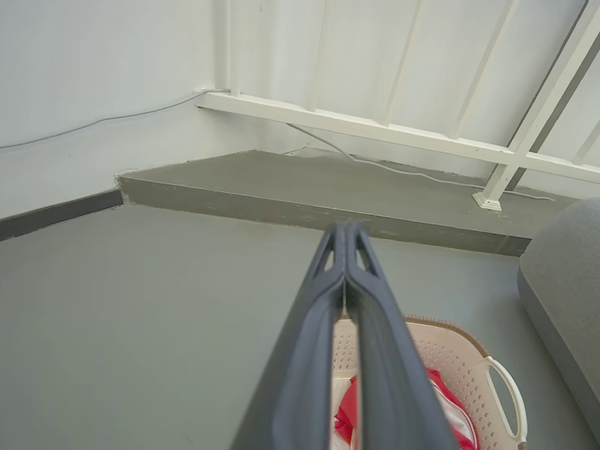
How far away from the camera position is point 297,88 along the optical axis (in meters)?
0.901

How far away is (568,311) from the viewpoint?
0.483 meters

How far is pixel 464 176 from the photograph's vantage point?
3.267 feet

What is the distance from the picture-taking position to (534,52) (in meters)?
0.787

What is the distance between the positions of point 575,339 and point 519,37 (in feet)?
2.668

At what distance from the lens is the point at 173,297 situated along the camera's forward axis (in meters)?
0.590

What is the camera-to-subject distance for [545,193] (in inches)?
39.35

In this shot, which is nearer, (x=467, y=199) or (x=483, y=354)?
(x=483, y=354)

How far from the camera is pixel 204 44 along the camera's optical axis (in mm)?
660

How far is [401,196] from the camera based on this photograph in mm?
834

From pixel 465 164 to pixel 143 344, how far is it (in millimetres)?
1020

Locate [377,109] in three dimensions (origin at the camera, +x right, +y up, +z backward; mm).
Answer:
(247, 374, -945)

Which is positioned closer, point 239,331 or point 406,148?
point 239,331

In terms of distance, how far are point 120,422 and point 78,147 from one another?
0.504 meters

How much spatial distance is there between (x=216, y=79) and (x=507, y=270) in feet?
2.891

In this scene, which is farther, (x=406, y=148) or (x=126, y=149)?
(x=406, y=148)

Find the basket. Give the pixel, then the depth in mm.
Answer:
(464, 362), 449 mm

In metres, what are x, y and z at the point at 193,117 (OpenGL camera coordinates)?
(-0.254, 0.260, -0.748)
